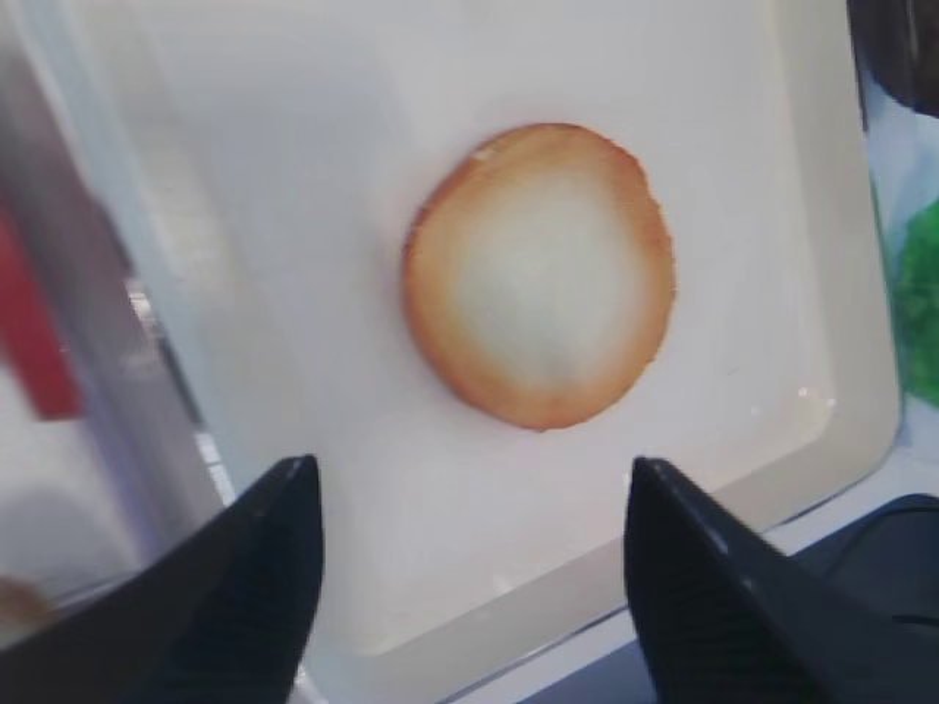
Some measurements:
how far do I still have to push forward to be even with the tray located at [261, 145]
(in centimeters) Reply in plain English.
Moving straight along its axis, the tool tip reaches the level of the tray located at [261, 145] after 10.8 centimeters.
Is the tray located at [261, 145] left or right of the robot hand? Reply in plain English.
For alignment with the tray located at [261, 145], the direction of travel is left.
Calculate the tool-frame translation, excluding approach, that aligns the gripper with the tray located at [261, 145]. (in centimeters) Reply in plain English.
The sideways and vertical offset from the gripper's axis to the tray located at [261, 145] is 6.0 centimeters left and 4.1 centimeters up.
